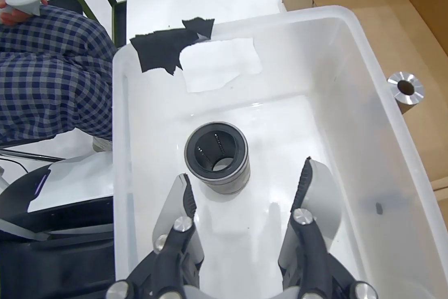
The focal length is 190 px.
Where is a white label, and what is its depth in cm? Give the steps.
Location: (219, 64)
Edges: (183, 72), (256, 53)
Span in pixels = √((256 − 183)² + (72 − 53)²) = 75 px
Physical span ≈ 7.0 cm
Distance from the camera = focal length × physical span / span in pixels = 190 × 7.0 / 75 = 17.7 cm
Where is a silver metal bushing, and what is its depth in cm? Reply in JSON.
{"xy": [406, 92], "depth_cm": 18.6}
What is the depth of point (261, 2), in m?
0.29
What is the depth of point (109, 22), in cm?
95.0
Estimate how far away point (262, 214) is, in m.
0.21
